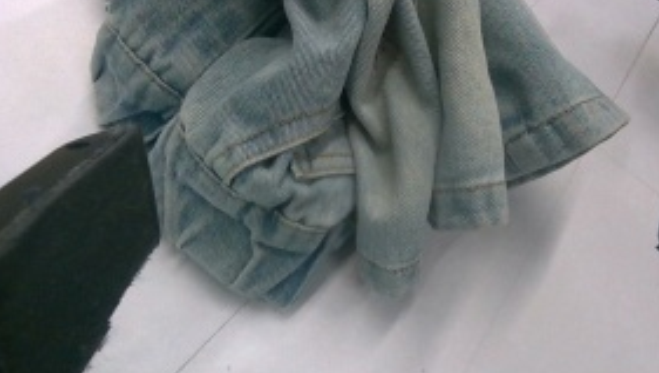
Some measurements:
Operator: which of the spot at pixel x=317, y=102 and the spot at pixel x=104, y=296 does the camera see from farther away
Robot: The spot at pixel x=317, y=102.
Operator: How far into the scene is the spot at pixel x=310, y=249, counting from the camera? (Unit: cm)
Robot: About 19.6cm.
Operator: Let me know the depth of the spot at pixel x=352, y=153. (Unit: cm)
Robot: About 20.1cm.
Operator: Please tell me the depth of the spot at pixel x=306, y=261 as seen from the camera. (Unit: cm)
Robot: About 20.4cm.
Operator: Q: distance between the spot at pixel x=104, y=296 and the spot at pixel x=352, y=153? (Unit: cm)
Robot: About 13.4cm.
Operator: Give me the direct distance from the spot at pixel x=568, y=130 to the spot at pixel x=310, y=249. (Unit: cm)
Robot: About 11.2cm.
